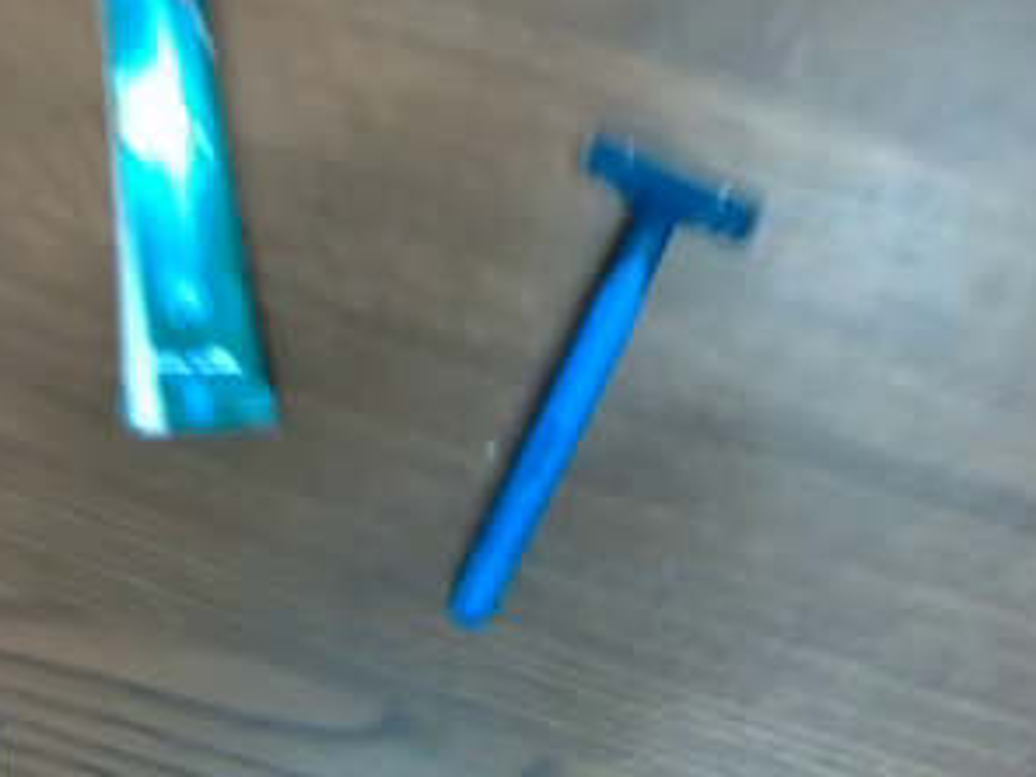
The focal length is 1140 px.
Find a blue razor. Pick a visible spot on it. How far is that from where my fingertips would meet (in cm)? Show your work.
Where the fingertips would meet: pixel (513, 749), depth: about 9.5 cm
Blue razor: pixel (673, 201), depth: about 24.8 cm
Ahead = object depth - fingertip depth = 24.8 - 9.5 = 15.3 cm
Right of the fingertips: about 3.3 cm
Down from the fingertips: about -6.5 cm
Total distance = sqrt(ahead^2 + right^2 + down^2) = sqrt(15.3^2 + 3.3^2 + (-6.5)^2) = 16.9 cm
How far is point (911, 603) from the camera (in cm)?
26.0
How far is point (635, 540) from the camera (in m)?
0.263
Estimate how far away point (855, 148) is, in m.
0.254
